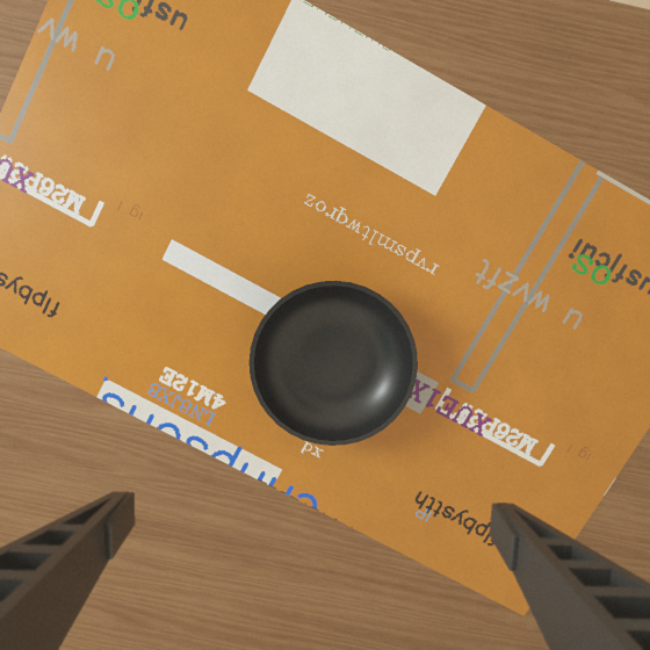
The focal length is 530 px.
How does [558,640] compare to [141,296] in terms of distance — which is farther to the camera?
[141,296]

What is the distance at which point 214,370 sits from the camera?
0.35m

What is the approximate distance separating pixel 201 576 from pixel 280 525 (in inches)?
2.68

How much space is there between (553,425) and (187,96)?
314 millimetres

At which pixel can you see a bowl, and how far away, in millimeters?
[333, 362], 342 millimeters

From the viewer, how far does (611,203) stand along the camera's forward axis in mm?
329

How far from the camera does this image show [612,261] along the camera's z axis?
0.34 meters

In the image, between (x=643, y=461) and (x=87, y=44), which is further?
(x=643, y=461)

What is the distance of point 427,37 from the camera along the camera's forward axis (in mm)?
317

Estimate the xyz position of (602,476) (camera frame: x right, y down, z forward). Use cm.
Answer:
(18.7, 10.2, 35.6)

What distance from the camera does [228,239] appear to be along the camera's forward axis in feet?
1.10

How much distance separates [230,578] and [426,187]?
297 millimetres

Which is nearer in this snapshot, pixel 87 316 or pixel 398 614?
pixel 87 316

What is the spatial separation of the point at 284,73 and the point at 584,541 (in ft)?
1.20

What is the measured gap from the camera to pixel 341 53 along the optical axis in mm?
318

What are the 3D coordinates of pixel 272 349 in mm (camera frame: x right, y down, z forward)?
(-34, 16, 335)

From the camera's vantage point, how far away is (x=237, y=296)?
13.42 inches

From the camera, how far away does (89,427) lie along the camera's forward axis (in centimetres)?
35.6
